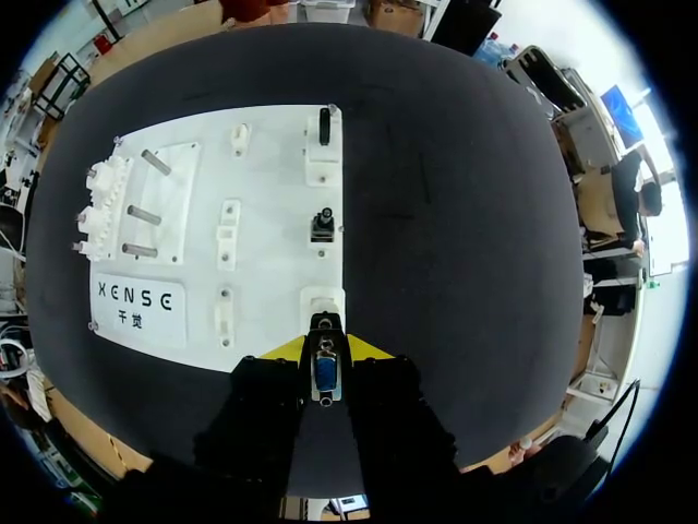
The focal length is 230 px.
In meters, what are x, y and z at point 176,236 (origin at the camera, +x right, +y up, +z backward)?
(-0.139, 0.016, -0.166)

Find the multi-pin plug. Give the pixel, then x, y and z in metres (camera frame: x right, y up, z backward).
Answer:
(325, 377), at (-0.005, -0.062, -0.105)

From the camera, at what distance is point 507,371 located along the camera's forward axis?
200 mm

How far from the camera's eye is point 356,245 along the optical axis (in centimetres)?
19.5

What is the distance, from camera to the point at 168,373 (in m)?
0.160

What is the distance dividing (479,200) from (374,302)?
6.39 inches

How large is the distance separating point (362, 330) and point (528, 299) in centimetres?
22.1

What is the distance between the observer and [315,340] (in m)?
0.113

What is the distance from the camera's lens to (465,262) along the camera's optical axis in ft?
0.672

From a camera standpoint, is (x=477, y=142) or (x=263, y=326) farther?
(x=477, y=142)

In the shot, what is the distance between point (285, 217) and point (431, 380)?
0.205 meters

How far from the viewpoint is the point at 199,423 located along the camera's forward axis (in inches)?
6.22

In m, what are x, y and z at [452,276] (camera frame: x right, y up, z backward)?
(0.112, -0.021, -0.202)

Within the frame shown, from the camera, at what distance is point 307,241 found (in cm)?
18.2

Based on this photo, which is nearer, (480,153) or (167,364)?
(167,364)

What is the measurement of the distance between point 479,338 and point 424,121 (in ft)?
0.810

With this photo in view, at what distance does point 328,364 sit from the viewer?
10.5 centimetres
